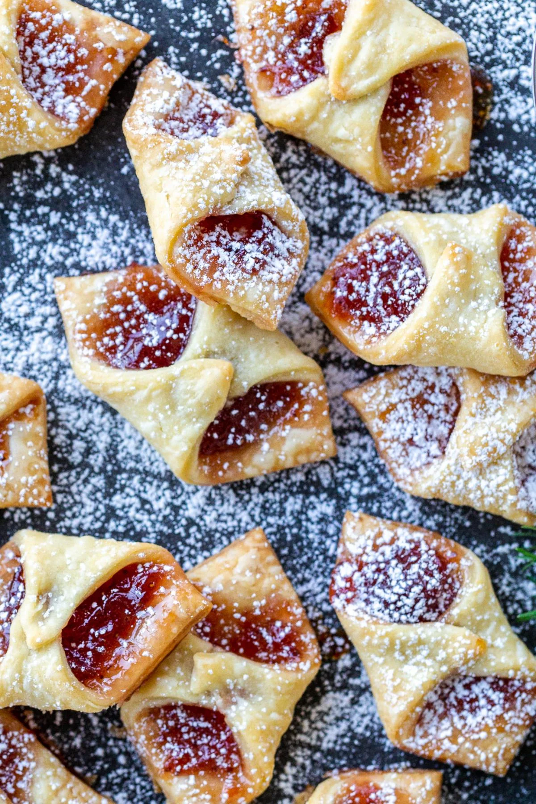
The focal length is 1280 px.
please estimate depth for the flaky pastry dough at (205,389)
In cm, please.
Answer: The depth of the flaky pastry dough at (205,389) is 27 cm.
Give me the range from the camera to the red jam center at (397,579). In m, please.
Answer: The depth of the red jam center at (397,579) is 0.29 m.
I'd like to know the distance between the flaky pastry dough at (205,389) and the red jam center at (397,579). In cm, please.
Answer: The Euclidean distance from the flaky pastry dough at (205,389) to the red jam center at (397,579) measures 6 cm.
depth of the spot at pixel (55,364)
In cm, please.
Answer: From the lens, the spot at pixel (55,364) is about 30 cm away.
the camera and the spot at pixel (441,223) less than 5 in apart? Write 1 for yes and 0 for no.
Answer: 0
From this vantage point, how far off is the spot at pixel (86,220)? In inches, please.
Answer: The z-distance from the camera to the spot at pixel (86,220) is 12 in.
